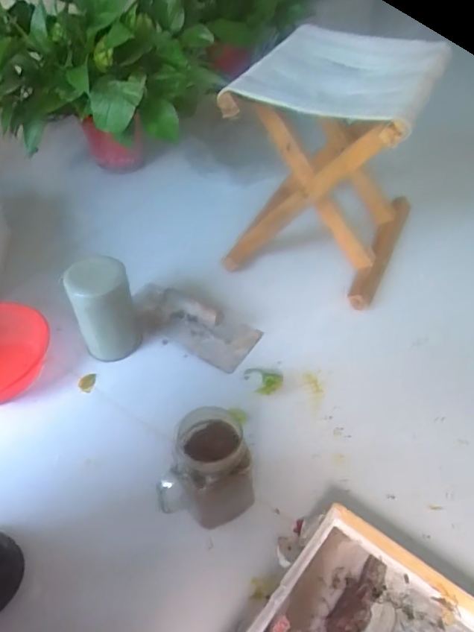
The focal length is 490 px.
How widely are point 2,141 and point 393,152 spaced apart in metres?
0.86

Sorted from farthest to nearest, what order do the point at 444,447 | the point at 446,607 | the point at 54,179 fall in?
the point at 54,179 > the point at 444,447 > the point at 446,607

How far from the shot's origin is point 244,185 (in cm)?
117.3

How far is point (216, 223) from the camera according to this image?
114.5cm

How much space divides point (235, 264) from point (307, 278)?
14.2cm

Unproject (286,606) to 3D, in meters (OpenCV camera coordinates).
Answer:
(0.050, 0.293, 0.499)

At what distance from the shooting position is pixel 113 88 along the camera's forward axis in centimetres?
88.9

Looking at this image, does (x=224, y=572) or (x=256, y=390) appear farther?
(x=256, y=390)

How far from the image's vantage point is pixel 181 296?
2.533 ft

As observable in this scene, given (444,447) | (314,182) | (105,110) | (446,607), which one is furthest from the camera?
(105,110)

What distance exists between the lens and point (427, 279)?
2.842 ft

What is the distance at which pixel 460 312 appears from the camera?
2.736ft

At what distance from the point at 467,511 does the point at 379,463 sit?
0.355 feet

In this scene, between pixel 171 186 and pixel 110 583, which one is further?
pixel 171 186

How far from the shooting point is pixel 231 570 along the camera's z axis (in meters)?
0.53

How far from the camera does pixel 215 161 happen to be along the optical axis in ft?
3.85

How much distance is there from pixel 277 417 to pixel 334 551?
18.2cm

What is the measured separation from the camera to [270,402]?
677 mm

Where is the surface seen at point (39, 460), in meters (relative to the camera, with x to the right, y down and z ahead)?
(-0.250, 0.184, 0.628)

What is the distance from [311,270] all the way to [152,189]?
1.642ft

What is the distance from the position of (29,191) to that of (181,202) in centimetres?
34.9

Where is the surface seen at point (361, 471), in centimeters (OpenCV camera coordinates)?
(15.3, 19.2, 61.1)

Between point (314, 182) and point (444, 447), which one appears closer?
point (444, 447)
